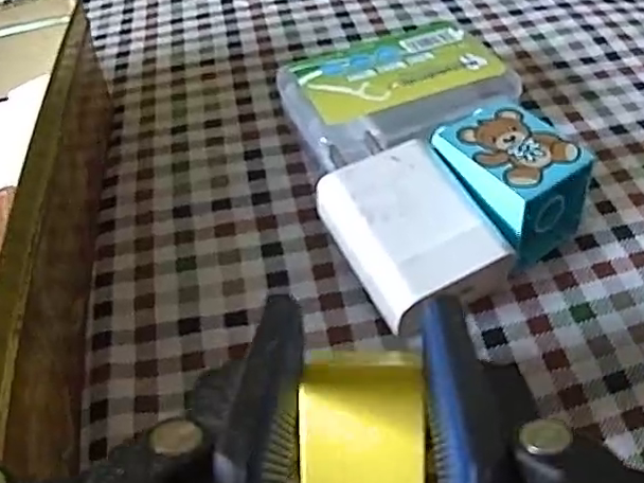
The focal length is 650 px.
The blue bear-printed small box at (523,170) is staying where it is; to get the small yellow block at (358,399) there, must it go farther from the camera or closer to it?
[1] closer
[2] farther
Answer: 2
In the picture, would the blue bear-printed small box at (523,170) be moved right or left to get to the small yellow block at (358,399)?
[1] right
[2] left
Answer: 2
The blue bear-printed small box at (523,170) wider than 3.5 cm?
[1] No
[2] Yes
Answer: 2
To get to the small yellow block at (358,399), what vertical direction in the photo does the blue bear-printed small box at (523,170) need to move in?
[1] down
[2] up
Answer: 1
